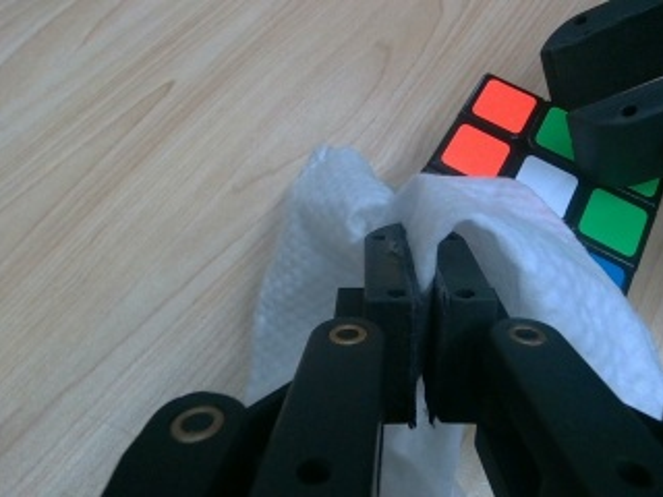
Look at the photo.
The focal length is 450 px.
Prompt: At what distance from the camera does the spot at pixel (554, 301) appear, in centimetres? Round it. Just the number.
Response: 7

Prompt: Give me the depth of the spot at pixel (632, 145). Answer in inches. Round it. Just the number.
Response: 4

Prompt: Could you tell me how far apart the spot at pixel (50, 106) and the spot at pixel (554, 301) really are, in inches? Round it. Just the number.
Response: 8

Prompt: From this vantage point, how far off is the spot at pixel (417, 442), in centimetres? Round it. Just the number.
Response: 9

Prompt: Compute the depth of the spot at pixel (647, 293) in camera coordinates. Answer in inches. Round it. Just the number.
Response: 6

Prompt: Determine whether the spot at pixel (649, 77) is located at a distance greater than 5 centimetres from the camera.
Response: yep

